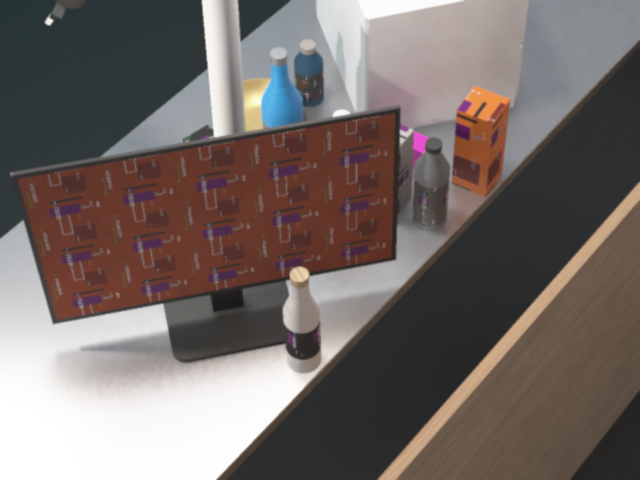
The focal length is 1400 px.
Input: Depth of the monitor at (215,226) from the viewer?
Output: 2.26 metres
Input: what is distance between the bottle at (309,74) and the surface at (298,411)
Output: 0.78 metres
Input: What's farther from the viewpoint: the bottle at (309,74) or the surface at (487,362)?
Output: the bottle at (309,74)
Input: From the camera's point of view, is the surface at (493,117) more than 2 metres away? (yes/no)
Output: yes
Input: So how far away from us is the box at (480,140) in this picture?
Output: 2.52 metres
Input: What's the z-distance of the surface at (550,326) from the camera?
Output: 2.24 metres
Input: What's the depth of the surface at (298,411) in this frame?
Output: 3.07 metres
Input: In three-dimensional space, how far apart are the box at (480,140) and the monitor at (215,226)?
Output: 0.54 metres
